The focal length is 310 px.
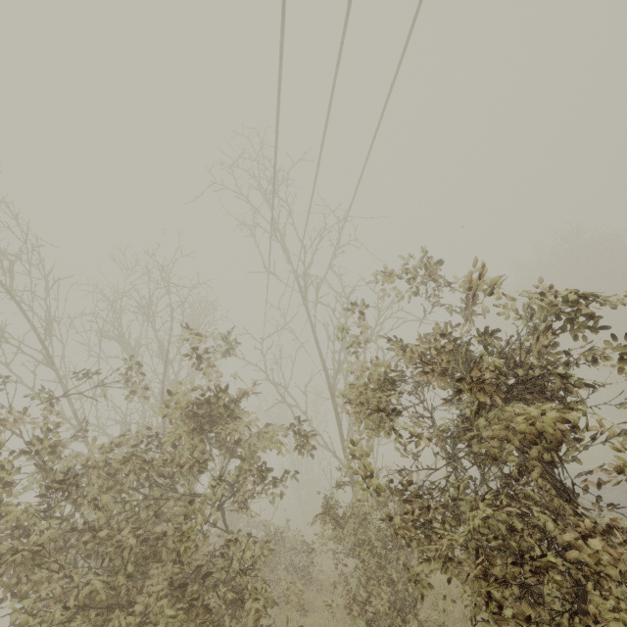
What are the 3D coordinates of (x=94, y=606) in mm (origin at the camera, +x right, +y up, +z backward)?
(-2717, -3641, -3891)

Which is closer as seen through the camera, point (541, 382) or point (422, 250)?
point (541, 382)

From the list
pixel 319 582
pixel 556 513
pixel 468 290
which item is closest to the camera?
pixel 468 290

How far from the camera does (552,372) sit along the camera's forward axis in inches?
108

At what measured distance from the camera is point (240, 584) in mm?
4379

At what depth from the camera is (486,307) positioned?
7.20 ft

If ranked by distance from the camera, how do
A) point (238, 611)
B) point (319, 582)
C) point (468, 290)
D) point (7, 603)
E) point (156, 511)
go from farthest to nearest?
point (7, 603)
point (319, 582)
point (238, 611)
point (156, 511)
point (468, 290)

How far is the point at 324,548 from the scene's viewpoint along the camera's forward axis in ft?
38.4

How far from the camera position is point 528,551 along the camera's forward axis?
108 inches

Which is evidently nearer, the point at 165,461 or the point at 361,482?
the point at 361,482

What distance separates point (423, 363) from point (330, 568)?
1007 centimetres

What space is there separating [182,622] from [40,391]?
3538mm

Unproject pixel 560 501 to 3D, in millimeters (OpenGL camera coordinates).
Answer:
(2484, -1884, -3148)

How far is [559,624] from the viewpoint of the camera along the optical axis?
8.02ft

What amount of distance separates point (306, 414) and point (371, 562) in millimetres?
4128

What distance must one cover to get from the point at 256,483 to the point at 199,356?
2.11m

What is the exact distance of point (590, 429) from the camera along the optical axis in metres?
2.12

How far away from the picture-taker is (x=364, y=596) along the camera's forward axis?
17.3 feet

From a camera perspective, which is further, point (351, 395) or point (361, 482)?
point (351, 395)

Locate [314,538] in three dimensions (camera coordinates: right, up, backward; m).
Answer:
(0.07, -10.25, -14.29)

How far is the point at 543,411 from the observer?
2.30m

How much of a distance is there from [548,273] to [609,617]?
31550 millimetres
